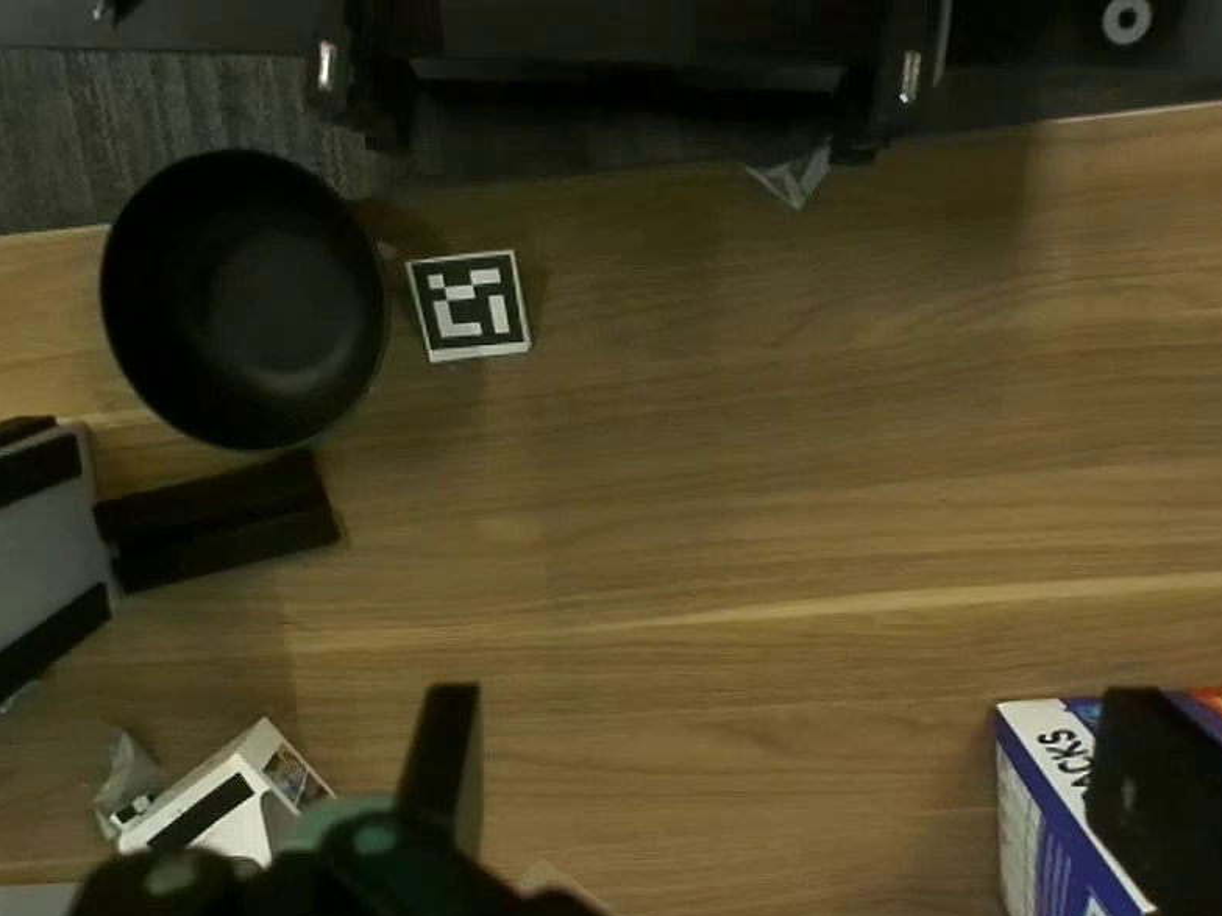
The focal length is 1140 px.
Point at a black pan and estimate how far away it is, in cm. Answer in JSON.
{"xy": [244, 297], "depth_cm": 73.8}
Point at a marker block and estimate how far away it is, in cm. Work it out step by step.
Pixel: (470, 305)
Opposite edges: (415, 313), (525, 298)
Apparent size = sqrt((525 - 415)**2 + (313 - 298)**2) = 111 px
Physical size ~ 7.0 cm
Depth = focal length * physical size / apparent size = 1140 * 7.0 / 111 = 71.9 cm
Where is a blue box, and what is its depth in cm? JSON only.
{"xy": [1079, 874], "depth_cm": 65.9}
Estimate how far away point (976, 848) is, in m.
0.819
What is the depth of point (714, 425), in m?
0.745
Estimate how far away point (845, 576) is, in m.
0.767
